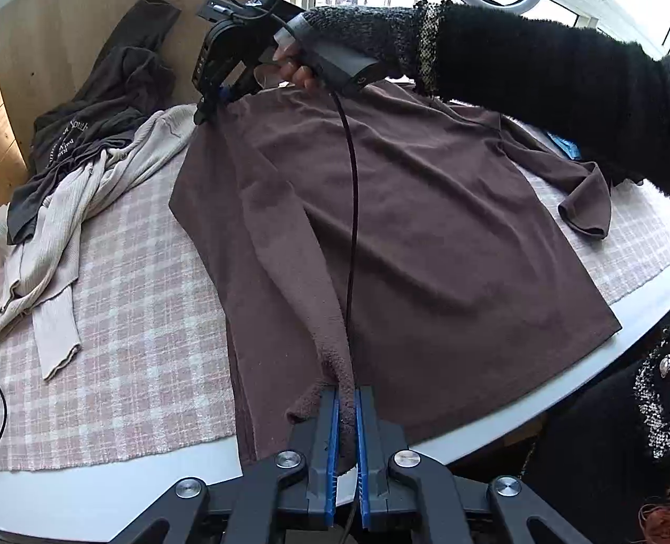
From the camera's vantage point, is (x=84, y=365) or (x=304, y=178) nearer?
(x=84, y=365)

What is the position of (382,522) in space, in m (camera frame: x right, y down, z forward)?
(0.011, 0.059, 0.059)

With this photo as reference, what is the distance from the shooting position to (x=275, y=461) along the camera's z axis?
0.075m

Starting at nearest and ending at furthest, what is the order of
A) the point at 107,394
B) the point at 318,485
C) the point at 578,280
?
the point at 318,485 → the point at 107,394 → the point at 578,280

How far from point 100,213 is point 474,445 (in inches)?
19.82

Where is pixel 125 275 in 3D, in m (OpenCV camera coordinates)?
(-0.227, -0.003, 0.298)

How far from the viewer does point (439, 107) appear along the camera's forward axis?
470 mm

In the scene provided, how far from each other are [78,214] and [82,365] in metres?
0.187

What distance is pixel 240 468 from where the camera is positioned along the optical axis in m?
0.212

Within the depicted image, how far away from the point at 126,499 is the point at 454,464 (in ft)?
0.946

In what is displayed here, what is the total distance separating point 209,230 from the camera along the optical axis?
295 mm

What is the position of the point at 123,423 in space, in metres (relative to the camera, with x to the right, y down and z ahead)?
(-0.190, 0.127, 0.218)

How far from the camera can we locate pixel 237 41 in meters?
0.207

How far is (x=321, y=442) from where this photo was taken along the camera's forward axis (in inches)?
3.38

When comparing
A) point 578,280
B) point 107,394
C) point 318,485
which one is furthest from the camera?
point 578,280

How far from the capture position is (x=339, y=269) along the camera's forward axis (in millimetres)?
305

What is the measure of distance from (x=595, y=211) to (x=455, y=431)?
378 millimetres

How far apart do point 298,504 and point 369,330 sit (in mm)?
215

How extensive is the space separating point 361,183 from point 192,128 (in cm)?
28.0

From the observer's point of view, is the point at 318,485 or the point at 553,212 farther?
the point at 553,212

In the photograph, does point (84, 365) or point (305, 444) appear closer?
point (305, 444)

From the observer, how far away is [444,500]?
56 millimetres

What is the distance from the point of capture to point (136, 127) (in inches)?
16.08
